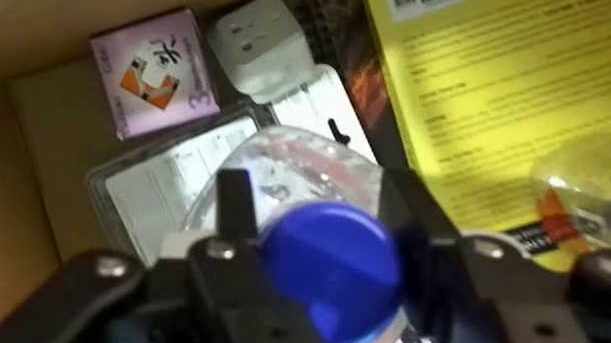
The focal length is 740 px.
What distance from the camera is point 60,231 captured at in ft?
1.583

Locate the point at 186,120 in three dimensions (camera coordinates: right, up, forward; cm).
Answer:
(-7.0, 3.0, 42.3)

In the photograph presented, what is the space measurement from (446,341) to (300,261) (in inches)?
1.19

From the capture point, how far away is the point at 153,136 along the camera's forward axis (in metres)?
0.472

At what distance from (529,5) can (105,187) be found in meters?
0.280

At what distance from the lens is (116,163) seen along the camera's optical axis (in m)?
0.466

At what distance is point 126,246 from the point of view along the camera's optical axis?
18.75 inches

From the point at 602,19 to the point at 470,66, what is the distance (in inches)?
3.08

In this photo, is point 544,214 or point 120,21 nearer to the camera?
point 120,21

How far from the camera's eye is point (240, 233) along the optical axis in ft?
0.444

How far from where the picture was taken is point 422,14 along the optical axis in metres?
0.446

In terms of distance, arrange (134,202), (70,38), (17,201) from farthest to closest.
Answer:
(134,202) > (17,201) > (70,38)

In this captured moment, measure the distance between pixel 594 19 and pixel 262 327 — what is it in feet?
1.339

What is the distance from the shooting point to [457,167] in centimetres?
45.5

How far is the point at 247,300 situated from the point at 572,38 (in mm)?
393

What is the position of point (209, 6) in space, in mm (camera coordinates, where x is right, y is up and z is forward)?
(-59, 101, 443)

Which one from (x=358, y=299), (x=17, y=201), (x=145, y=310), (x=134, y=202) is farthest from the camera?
(x=134, y=202)

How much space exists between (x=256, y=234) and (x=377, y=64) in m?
0.351

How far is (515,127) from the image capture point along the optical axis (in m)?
0.455

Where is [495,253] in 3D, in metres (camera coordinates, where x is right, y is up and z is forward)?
(0.032, -0.014, 0.133)

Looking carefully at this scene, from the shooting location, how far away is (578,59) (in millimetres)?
455

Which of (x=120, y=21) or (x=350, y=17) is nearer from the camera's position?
(x=120, y=21)

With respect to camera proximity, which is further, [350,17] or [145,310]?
[350,17]
